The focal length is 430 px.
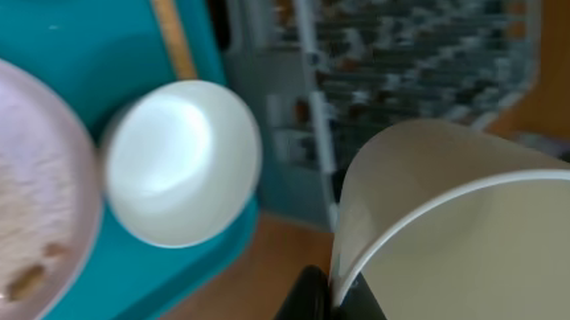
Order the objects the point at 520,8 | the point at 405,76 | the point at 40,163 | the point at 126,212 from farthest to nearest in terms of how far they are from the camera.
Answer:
the point at 520,8 → the point at 405,76 → the point at 126,212 → the point at 40,163

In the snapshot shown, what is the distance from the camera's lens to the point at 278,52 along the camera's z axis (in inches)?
12.62

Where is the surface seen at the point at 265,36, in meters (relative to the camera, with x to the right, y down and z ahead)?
(-0.014, -0.093, 0.322)

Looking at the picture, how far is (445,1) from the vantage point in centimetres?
54.7

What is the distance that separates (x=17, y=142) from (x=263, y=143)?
0.579 ft

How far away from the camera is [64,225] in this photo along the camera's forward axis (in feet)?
0.987

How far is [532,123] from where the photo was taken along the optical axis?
2.827 feet

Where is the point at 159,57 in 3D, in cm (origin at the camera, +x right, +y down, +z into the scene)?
(-9.4, -7.8, 33.0)

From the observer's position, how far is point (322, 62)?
0.431 meters

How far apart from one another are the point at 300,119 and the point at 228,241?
143 millimetres

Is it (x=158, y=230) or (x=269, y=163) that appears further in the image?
(x=269, y=163)

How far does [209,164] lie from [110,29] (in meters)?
0.125

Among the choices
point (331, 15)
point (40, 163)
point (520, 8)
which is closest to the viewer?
point (40, 163)

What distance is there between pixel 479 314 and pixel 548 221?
36 millimetres

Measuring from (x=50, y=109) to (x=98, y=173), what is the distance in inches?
1.96

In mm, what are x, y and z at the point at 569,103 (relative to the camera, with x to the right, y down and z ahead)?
(565, -111, 791)

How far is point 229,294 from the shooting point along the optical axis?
1.387 ft

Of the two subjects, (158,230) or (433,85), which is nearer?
(158,230)

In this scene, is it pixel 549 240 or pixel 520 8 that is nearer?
pixel 549 240

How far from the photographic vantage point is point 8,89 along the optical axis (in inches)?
10.10

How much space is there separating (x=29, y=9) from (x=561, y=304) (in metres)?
0.309

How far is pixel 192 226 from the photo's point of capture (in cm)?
34.3

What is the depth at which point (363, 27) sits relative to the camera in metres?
0.458
